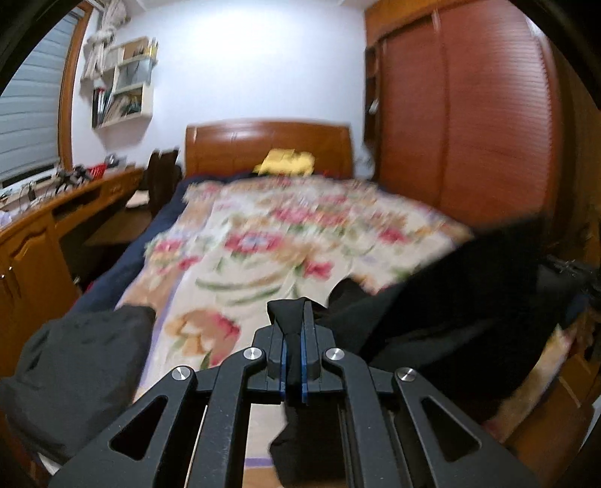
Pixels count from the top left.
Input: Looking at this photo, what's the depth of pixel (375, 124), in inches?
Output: About 59 in
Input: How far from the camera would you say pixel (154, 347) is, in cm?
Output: About 32 cm
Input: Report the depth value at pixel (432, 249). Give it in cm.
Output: About 67 cm
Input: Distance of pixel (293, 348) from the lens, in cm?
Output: About 9 cm
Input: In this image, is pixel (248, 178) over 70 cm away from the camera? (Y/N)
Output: Y
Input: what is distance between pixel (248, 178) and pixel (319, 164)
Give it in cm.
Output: About 64 cm
